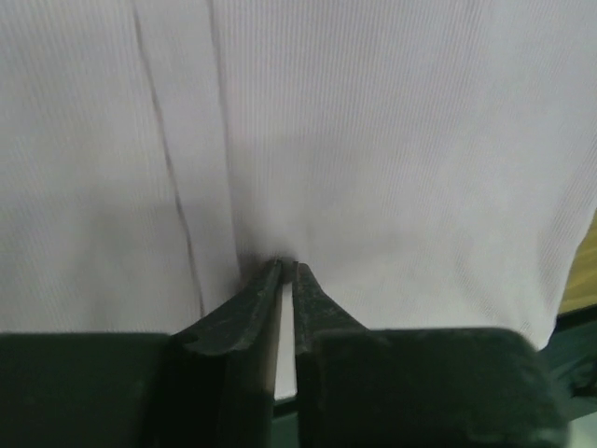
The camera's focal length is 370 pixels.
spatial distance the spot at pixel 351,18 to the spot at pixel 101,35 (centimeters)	8
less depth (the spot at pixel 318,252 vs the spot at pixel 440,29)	spot at pixel 440,29
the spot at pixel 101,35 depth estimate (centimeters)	10
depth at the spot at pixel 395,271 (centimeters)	18
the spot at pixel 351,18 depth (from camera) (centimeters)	12
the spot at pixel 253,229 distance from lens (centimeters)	15
